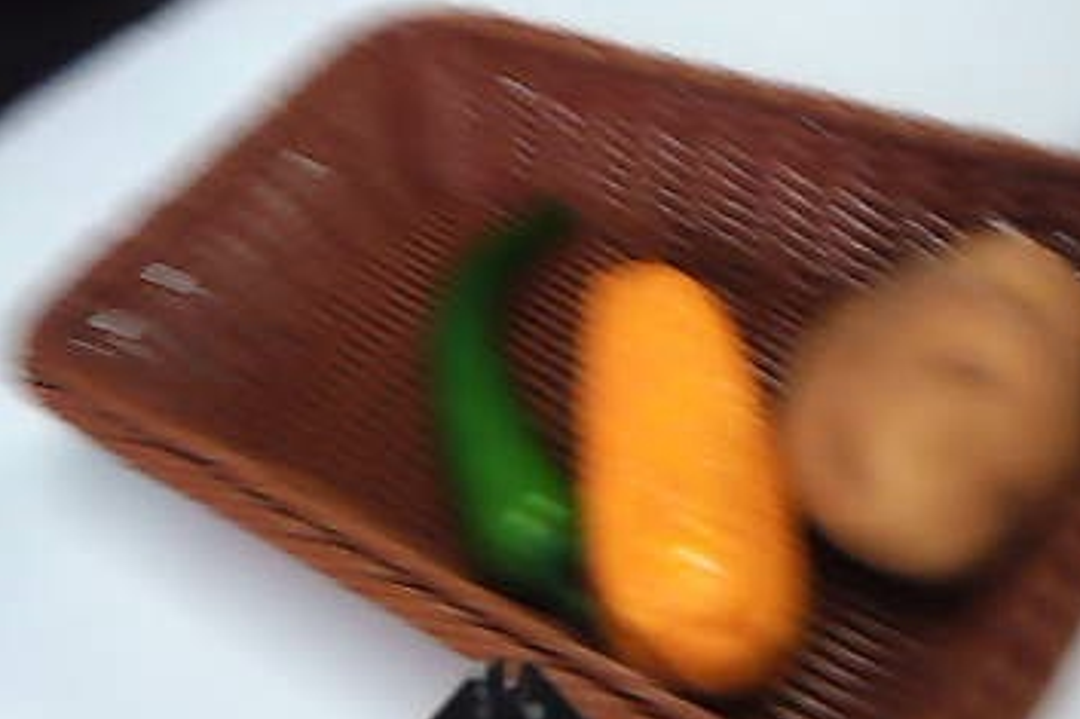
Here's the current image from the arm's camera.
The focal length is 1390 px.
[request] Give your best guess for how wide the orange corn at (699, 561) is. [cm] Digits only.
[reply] 5.2
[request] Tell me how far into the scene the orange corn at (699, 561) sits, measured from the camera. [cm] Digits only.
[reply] 31.7
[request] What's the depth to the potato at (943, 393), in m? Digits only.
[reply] 0.317
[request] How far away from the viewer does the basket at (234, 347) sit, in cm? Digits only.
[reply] 45.7
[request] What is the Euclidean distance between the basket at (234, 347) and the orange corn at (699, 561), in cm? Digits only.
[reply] 20.2
